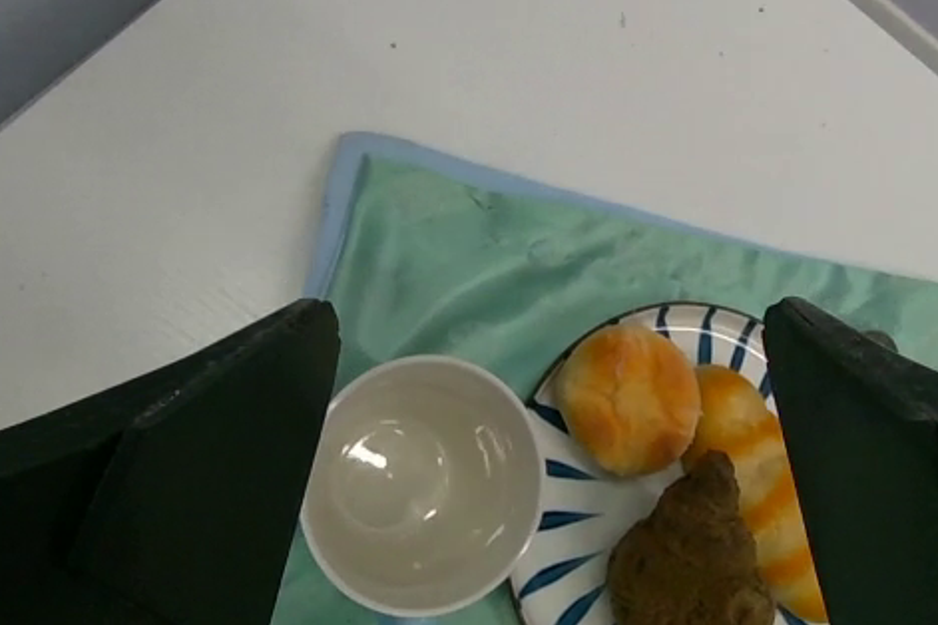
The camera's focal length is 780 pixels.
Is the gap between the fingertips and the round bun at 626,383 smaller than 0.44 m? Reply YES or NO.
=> YES
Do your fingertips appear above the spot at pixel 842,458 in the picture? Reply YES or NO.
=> YES
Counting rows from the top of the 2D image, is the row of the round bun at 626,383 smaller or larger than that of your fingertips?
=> larger
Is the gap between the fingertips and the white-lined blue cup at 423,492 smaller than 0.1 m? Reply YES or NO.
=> NO
